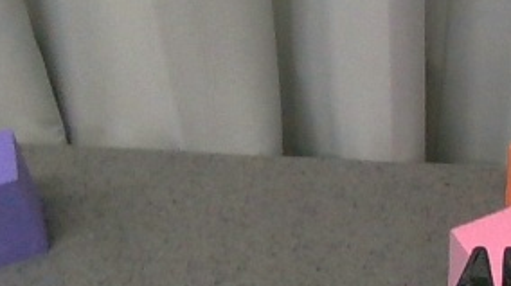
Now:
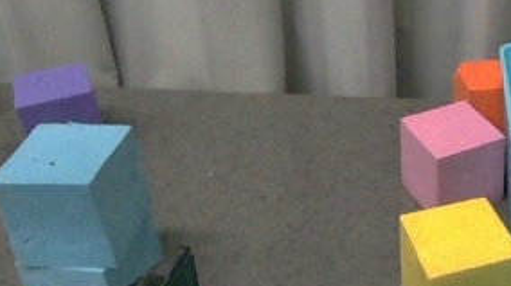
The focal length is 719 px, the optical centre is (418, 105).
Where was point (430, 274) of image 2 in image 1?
out of view
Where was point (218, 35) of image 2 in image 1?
[195, 83]
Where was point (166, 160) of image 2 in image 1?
[124, 266]
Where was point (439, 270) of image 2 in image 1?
out of view
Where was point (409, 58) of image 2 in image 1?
[442, 107]
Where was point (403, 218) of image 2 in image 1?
out of view
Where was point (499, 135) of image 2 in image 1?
out of view
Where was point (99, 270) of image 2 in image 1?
out of view
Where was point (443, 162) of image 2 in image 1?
out of view
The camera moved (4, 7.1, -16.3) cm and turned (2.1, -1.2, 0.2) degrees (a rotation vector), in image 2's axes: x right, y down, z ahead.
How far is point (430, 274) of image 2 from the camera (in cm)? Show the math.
In image 1: out of view, so can't triangulate
Estimated depth: about 40.3 cm
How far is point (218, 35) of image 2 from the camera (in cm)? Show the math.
In image 1: (195, 83)
Lens distortion: small
With the camera's turn undone = (195, 83) rotated by (-2.1, 1.2, -0.2) degrees = (211, 110)
Shift in y = 110 - 35 = 75 px
Pixels from centre = 110 - 105 = 5 px
Depth = (focal length * move down - pixels from centre * move ahead) / shift = (719 * 7.1 - 5 * (-16.3)) / 75 = (5104.9 - (-81.5)) / 75 = 5186.4 / 75 = 69.2 cm
